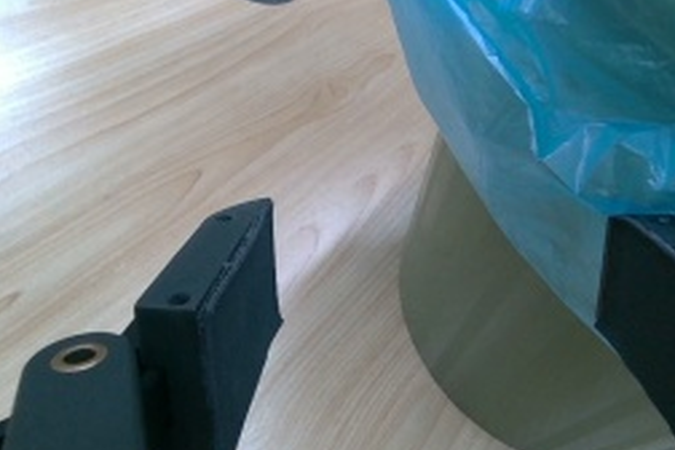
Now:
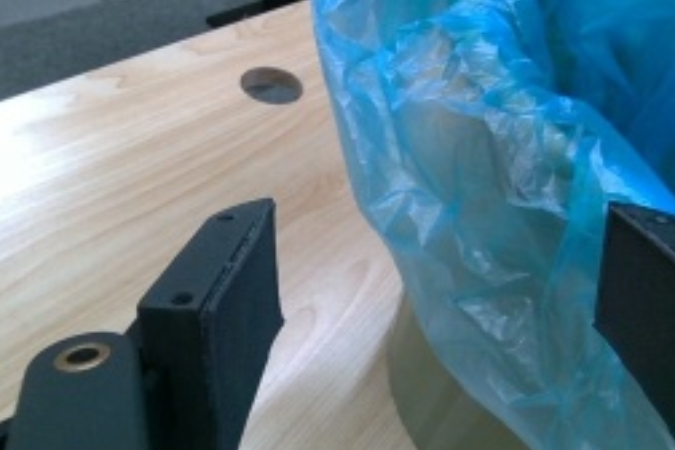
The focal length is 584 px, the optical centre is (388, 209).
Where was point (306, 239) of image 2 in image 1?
[307, 152]
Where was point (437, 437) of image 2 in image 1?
[458, 367]
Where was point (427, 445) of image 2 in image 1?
[445, 375]
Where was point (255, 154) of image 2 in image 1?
[247, 58]
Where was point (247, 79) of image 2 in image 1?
out of view
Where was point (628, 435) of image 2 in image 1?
out of view
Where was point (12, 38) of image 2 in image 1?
out of view
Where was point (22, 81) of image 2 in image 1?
out of view
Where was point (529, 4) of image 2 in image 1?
out of view
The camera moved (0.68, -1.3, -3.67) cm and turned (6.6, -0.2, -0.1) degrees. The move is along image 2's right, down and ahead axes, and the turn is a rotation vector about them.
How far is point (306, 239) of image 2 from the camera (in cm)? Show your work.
Same point in image 1: (307, 152)
Lens distortion: small
With the camera's turn undone = (307, 152) rotated by (-6.6, 0.2, 0.1) degrees = (309, 219)
Parallax in y = 219 - 239 = -20 px
Pixels from centre = 219 - 209 = 10 px
Depth = (focal length * move down - pixels from centre * move ahead) / parallax = (584 * (-1.3) - 10 * (-3.67)) / (-20) = (-759.2 - (-36.7)) / (-20) = -722.5 / (-20) = 36.1 cm
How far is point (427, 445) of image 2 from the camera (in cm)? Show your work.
Same point in image 1: (445, 375)
Lens distortion: small
With the camera's turn undone = (445, 375) rotated by (-6.6, 0.2, 0.1) degrees = (449, 451)
Parallax in x = 449 - 427 = 22 px
Pixels from centre = 449 - 388 = 61 px
Depth = (focal length * move right - pixels from centre * move ahead) / parallax = (584 * 0.68 - 61 * (-3.67)) / 22 = (397.12 - (-223.87)) / 22 = 620.99 / 22 = 28.2 cm
